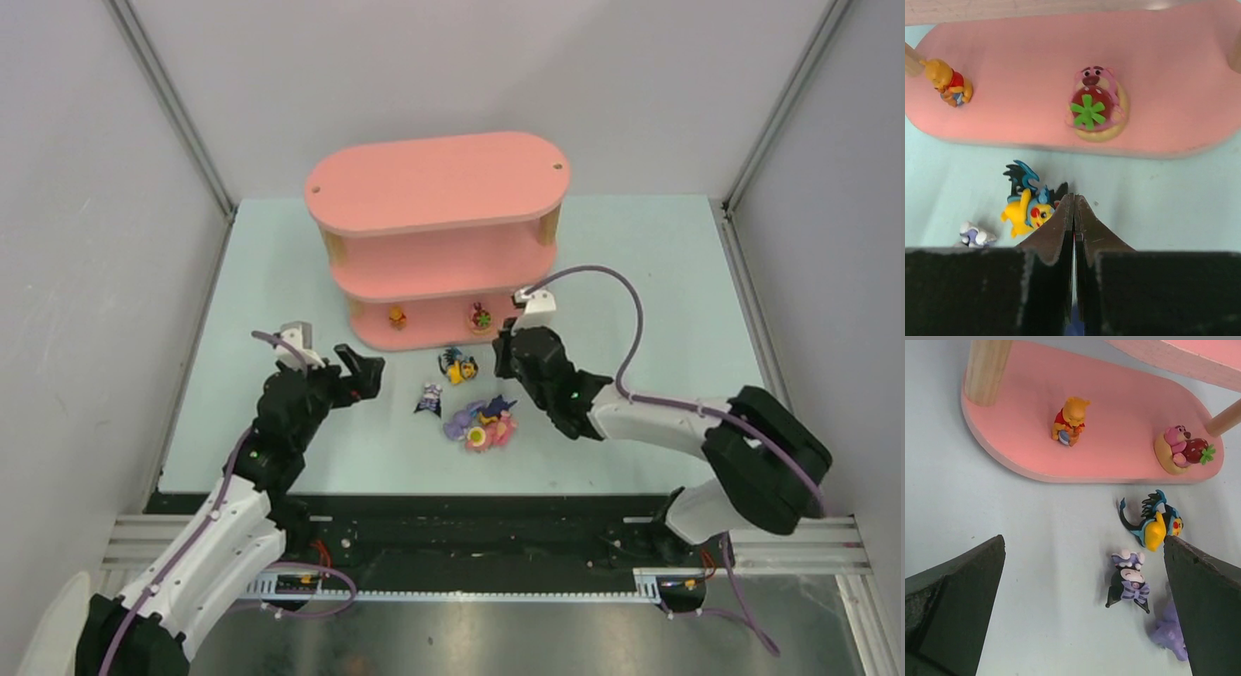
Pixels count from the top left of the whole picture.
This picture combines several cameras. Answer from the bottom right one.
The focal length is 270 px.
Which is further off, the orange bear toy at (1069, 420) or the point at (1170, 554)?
The orange bear toy at (1069, 420)

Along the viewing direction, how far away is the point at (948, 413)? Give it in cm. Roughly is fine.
28 cm

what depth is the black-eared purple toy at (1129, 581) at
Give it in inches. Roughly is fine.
11 in

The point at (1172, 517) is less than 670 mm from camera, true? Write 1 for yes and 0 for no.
1

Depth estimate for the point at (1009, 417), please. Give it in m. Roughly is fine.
0.28 m

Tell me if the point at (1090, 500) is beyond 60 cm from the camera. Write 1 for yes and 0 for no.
0

